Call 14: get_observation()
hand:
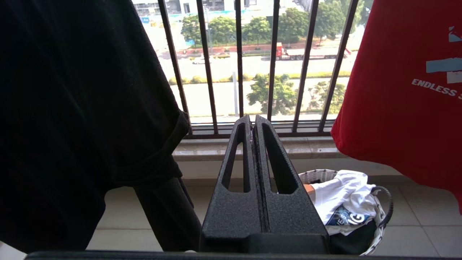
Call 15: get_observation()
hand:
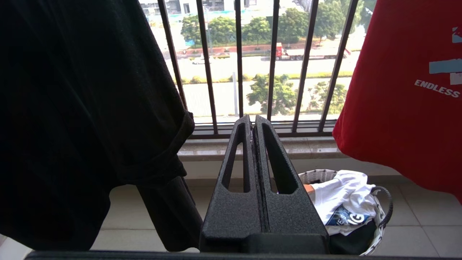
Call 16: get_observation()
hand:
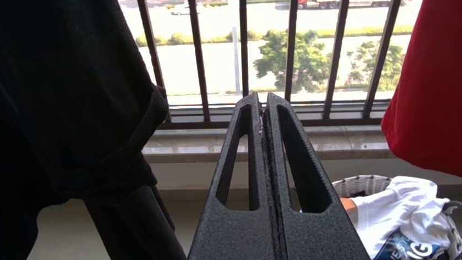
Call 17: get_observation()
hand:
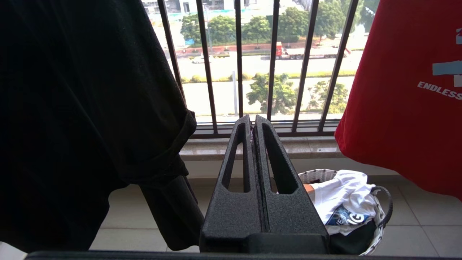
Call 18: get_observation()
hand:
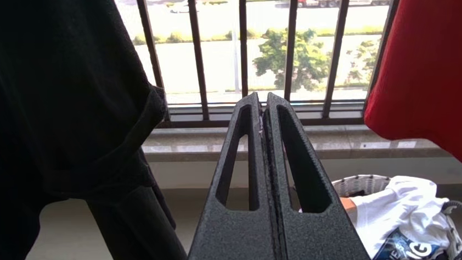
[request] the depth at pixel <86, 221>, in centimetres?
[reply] 132.1 cm
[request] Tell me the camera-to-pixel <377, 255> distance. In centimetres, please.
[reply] 77.8 cm
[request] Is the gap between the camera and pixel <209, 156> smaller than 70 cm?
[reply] Nope
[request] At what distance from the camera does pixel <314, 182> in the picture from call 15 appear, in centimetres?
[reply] 88.9 cm
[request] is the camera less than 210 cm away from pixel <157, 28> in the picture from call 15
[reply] Yep
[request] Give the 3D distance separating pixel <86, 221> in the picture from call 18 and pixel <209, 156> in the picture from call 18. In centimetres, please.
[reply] 54.1 cm
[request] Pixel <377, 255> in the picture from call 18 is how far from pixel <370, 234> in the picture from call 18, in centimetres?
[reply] 4.8 cm
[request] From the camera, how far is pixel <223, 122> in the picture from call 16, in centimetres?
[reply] 163.5 cm
